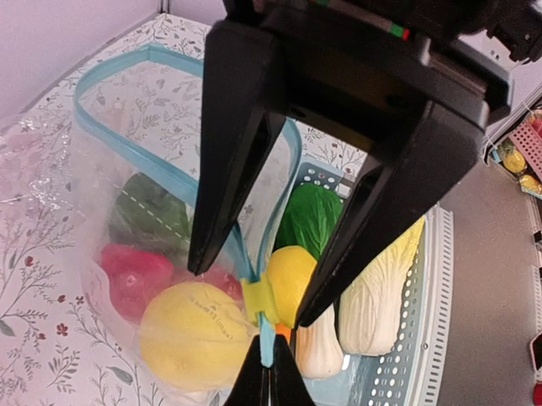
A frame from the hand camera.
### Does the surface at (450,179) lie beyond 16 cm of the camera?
No

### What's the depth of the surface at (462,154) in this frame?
0.063 m or so.

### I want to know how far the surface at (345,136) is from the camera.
Depth: 0.120 m.

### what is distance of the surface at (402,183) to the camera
Approximately 0.070 m.

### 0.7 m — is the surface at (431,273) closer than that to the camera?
Yes

